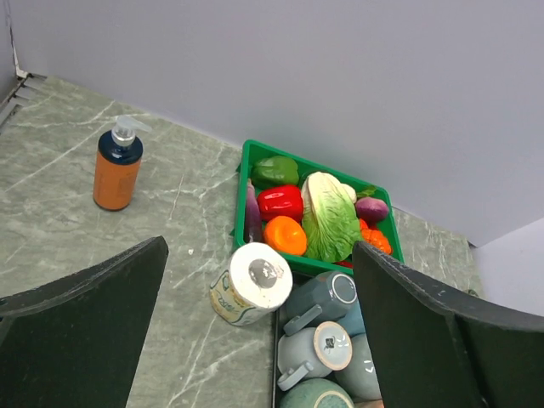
Would translating the orange soap bottle located at (116, 167) in the image's +x direction increase its horizontal distance from the gripper? Return a boolean.
false
i want the dark mug located at (326, 298) where the orange soap bottle located at (116, 167) is. how far left/right, up/down and forward/back in camera terms?
left 11.4 inches, then up 7.5 inches, then back 2.7 inches
